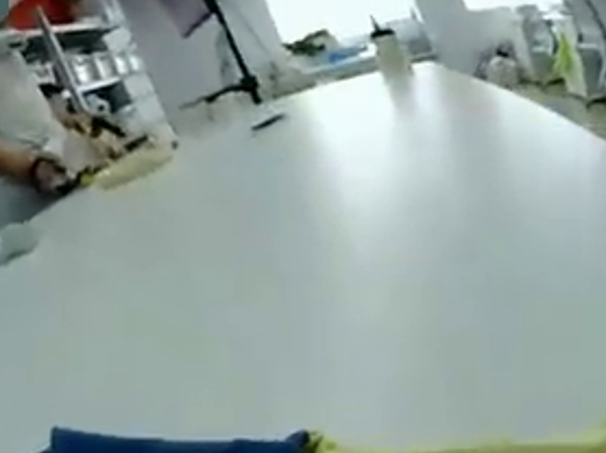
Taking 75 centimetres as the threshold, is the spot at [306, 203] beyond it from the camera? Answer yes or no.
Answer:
No.
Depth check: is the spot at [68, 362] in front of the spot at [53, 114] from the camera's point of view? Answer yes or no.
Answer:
Yes.
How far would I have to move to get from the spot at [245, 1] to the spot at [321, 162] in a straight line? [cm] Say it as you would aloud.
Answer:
Five hundred forty-one centimetres.
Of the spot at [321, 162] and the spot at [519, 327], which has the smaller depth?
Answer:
The spot at [519, 327].
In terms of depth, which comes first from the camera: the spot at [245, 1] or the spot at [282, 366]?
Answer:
The spot at [282, 366].
